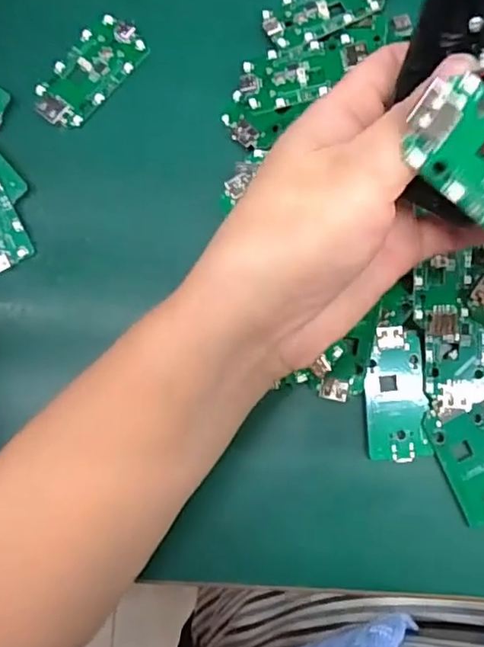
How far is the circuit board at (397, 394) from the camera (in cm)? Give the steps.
Edge pixels: (391, 326), (400, 463)
True size ≈ 6.6 cm
Apparent size = √((400 − 391)² + (463 − 326)²) = 137 px
Focal length ≈ 610 px
Depth = focal length × true size / apparent size = 610 × 6.6 / 137 = 29.4 cm
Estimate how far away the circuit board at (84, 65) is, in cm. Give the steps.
Edge pixels: (133, 24), (43, 118)
True size ≈ 6.7 cm
Apparent size = √((133 − 43)² + (118 − 24)²) = 130 px
Depth = focal length × true size / apparent size = 610 × 6.7 / 130 = 31.4 cm
